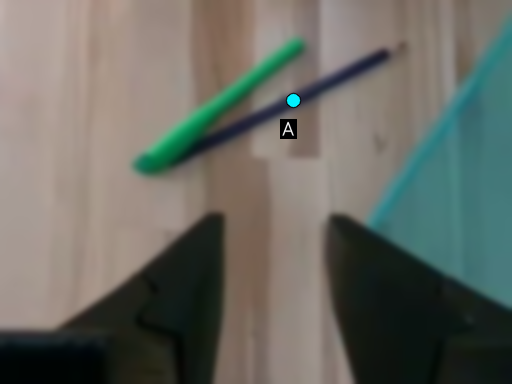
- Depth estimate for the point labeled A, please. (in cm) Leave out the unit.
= 31.5
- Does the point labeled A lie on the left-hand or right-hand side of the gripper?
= right
